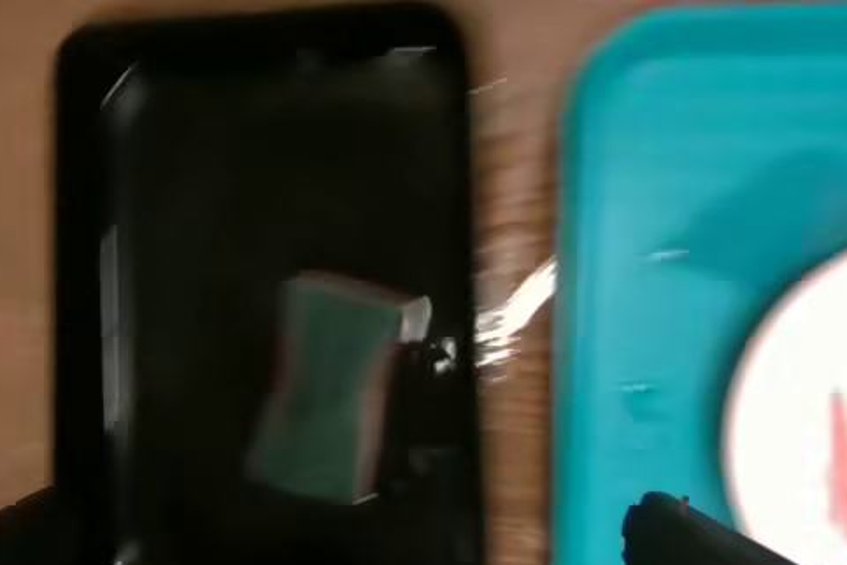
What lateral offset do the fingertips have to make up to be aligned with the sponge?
1.3 cm to the left.

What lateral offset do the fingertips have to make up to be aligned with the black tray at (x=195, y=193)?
7.8 cm to the left.

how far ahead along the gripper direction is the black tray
About 20.7 cm.

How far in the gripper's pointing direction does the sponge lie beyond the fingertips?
About 14.7 cm.

